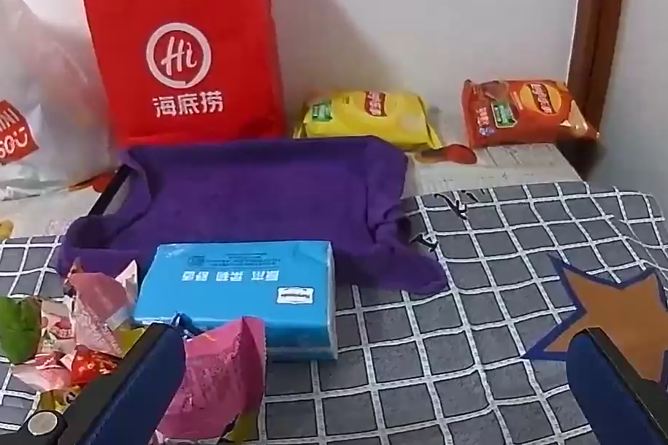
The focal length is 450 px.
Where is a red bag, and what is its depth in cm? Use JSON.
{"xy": [182, 27], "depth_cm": 47.8}
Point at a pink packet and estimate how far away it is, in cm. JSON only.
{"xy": [223, 383], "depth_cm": 25.3}
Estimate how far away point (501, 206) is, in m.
0.501
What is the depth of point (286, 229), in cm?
47.1
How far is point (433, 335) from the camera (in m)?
0.364
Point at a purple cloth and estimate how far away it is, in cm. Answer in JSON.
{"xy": [312, 188], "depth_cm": 53.5}
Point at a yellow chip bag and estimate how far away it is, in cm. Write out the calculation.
Pixel: (393, 116)
Edge pixels: (305, 109), (430, 124)
Size in pixels = √((430 - 305)² + (124 - 109)²) = 126 px
Actual size ≈ 17.2 cm
Depth = focal length × actual size / size in pixels = 450 × 17.2 / 126 = 61.4 cm
